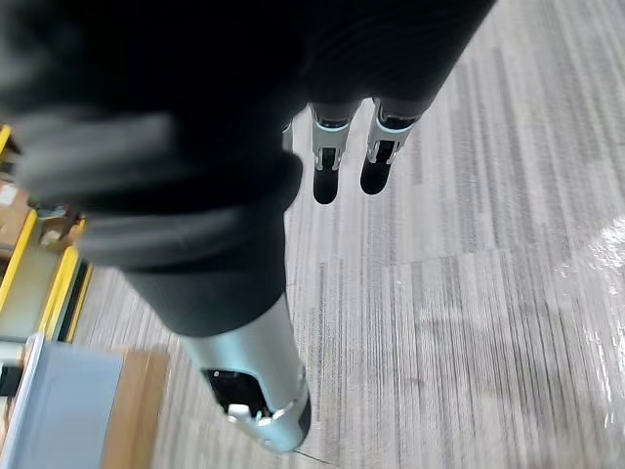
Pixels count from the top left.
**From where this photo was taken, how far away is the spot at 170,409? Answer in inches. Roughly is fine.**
Depth: 41 in.

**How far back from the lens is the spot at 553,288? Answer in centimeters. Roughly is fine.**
44 cm, roughly.

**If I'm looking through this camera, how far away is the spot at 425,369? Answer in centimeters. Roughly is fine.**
Roughly 52 cm from the viewpoint.

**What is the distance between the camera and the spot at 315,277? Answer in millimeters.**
The spot at 315,277 sits about 764 mm away.

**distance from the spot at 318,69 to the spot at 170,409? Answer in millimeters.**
Looks like 1249 mm.

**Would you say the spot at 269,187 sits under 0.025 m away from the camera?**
nope

